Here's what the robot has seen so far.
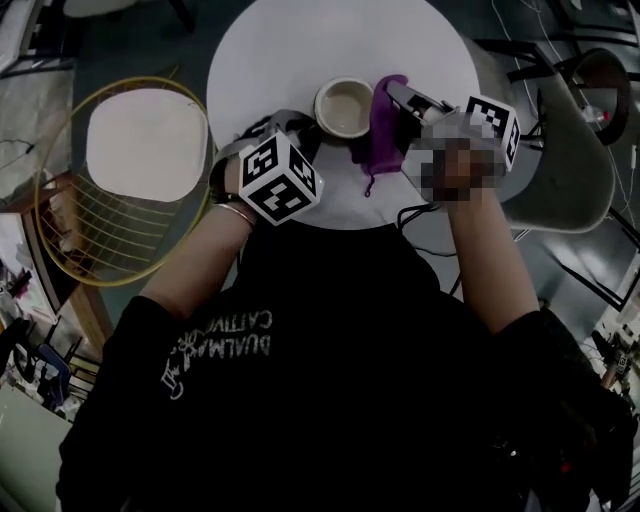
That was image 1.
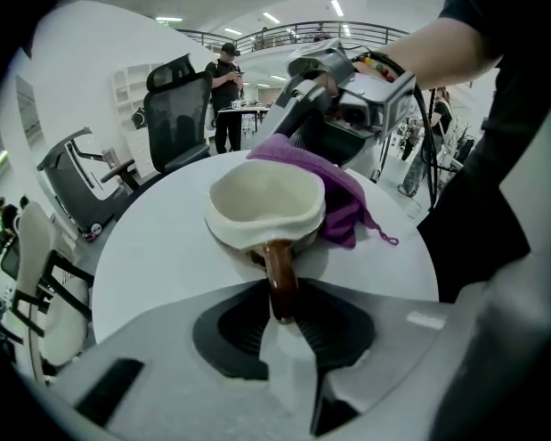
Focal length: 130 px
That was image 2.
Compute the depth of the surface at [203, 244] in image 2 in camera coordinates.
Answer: Looks like 150 millimetres.
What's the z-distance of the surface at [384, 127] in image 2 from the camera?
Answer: Roughly 96 millimetres from the viewpoint.
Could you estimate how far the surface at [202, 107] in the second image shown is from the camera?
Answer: About 550 millimetres.
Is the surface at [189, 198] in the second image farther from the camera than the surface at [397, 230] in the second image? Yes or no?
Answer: Yes
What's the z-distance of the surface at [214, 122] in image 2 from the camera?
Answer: I'd say 1553 millimetres.
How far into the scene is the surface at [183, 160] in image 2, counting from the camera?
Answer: About 391 millimetres.
